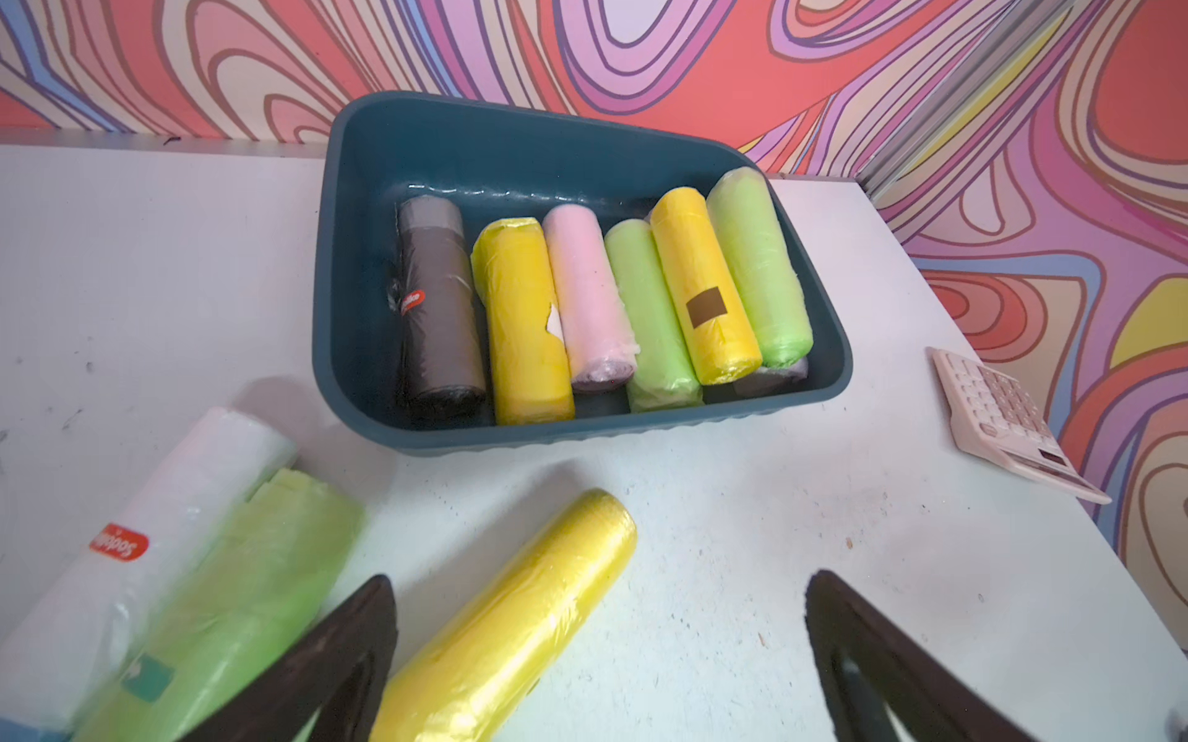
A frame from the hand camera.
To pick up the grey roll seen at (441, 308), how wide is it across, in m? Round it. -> About 0.05 m across.
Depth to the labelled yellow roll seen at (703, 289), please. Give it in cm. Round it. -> The camera is 28 cm from the labelled yellow roll seen at (703, 289).
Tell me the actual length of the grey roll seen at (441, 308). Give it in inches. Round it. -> Maybe 6 in.
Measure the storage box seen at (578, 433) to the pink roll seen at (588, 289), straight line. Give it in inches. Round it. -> Around 4 in.
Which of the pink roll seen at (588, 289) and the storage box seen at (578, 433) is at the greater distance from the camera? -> I think the pink roll.
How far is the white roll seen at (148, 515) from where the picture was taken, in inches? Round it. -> It's roughly 7 in from the lens.
